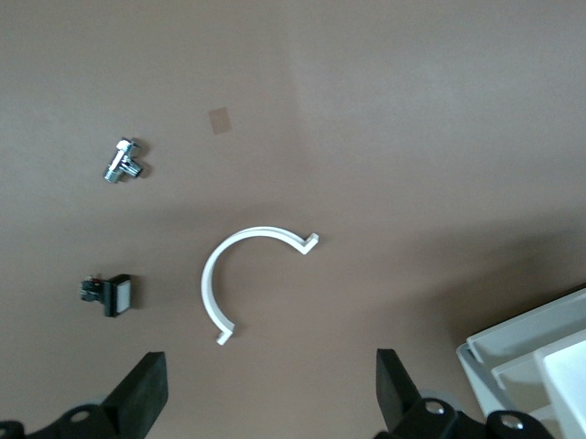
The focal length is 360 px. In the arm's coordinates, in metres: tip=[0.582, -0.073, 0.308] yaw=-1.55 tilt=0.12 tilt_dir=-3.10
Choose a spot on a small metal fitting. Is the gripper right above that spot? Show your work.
Small metal fitting: pixel (120, 162)
Where the gripper would land: (287, 221)
Error right in the image ≈ -0.206 m
Error up in the image ≈ 0.083 m
Image right, in the arm's axes = (cos(yaw), sin(yaw)) = (cos(-1.55), sin(-1.55)) = (0.021, -1.000)
Image up, in the arm's axes = (-sin(yaw), cos(yaw)) = (1.000, 0.021)
Move = error right × image right + error up × image up = -0.206 × (0.021, -1.000) + 0.083 × (1.000, 0.021) = (0.079, 0.208) m
Goal = tip + move = (0.582, -0.073) + (0.079, 0.208) = (0.661, 0.135) m
Length of the move = √(0.079² + 0.208²) = 0.222 m
Lined up (within 0.02 m)? 0.222 ≥ 0.02, so no
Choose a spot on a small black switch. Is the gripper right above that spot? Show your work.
Small black switch: pixel (111, 294)
Where the gripper would land: (287, 221)
Error right in the image ≈ -0.229 m
Error up in the image ≈ -0.084 m
Image right, in the arm's axes = (cos(yaw), sin(yaw)) = (cos(-1.55), sin(-1.55)) = (0.021, -1.000)
Image up, in the arm's axes = (-sin(yaw), cos(yaw)) = (1.000, 0.021)
Move = error right × image right + error up × image up = -0.229 × (0.021, -1.000) + (-0.084) × (1.000, 0.021) = (-0.089, 0.227) m
Goal = tip + move = (0.582, -0.073) + (-0.089, 0.227) = (0.493, 0.154) m
Length of the move = √((-0.089)² + 0.227²) = 0.244 m
Lined up (within 0.02 m)? 0.244 ≥ 0.02, so no
